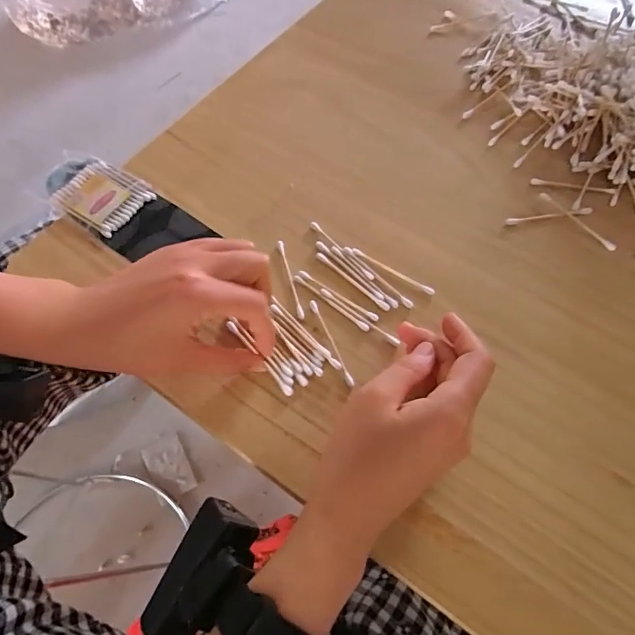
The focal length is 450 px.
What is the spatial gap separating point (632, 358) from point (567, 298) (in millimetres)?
59

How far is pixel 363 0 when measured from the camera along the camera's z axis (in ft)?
1.712

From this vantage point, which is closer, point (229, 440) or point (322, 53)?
point (229, 440)

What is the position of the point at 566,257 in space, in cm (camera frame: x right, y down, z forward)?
(19.5, -4.7, 35.1)

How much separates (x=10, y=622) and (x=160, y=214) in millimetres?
302

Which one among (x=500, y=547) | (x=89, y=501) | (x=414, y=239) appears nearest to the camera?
(x=500, y=547)

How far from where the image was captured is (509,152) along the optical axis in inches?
15.94

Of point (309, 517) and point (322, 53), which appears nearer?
point (309, 517)

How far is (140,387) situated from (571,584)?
2.600 ft

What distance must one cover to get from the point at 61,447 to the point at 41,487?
0.241 feet

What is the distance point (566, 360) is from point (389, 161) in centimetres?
22.4

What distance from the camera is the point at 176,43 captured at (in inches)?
55.71

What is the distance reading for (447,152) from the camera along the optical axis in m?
0.408

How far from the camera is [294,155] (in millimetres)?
414

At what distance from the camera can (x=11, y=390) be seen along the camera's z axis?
0.902 ft

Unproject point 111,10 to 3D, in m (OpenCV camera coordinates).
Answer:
(-0.612, -0.914, 1.335)

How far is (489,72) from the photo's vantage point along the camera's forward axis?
0.441m

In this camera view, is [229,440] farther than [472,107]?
No

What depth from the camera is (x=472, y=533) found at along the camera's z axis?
0.873 ft

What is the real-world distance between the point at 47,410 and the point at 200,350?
11.12 inches

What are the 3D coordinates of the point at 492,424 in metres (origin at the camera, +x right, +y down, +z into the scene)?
(0.115, 0.070, 0.294)

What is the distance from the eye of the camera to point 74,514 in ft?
2.530

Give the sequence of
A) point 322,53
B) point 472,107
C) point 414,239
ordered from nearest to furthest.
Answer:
point 414,239, point 472,107, point 322,53
